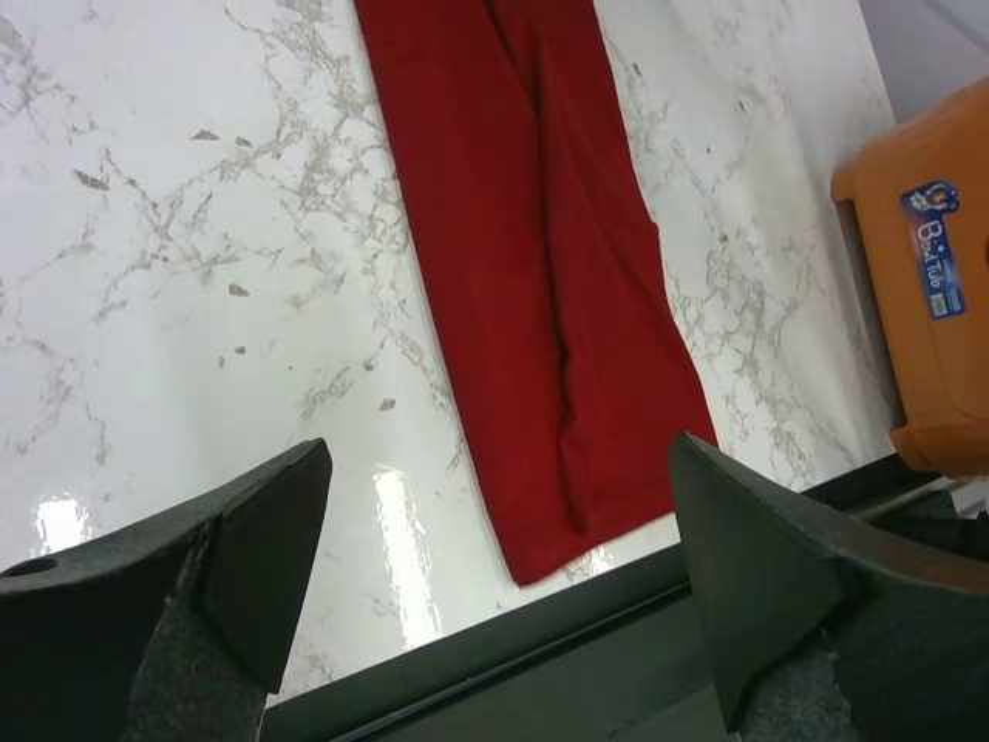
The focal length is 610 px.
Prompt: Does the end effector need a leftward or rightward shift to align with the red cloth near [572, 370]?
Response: The red cloth near [572, 370]? right.

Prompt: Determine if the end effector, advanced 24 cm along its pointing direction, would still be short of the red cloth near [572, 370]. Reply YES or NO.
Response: NO

